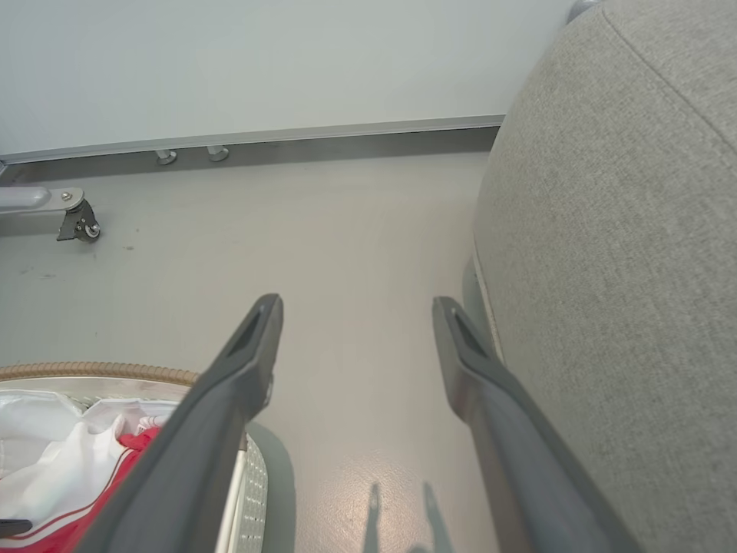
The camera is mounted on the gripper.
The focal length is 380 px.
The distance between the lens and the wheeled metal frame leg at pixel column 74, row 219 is 54.1 centimetres.
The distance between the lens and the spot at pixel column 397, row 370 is 43.9 centimetres.
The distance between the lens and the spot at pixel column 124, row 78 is 51.2 centimetres.
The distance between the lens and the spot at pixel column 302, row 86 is 53.7 centimetres.
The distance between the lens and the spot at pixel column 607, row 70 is 20.9 centimetres.
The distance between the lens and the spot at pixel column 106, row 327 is 49.1 centimetres.
